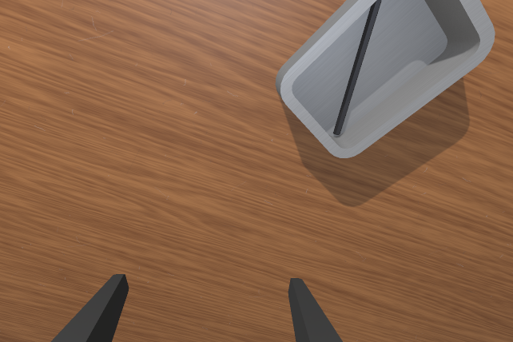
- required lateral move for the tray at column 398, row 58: right
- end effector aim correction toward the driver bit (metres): 0.09 to the right, 0.08 up
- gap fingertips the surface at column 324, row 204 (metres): 0.15
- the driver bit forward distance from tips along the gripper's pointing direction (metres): 0.11
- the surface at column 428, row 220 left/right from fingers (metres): 0.18 to the right
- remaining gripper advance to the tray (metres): 0.11
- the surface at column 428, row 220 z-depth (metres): 0.23
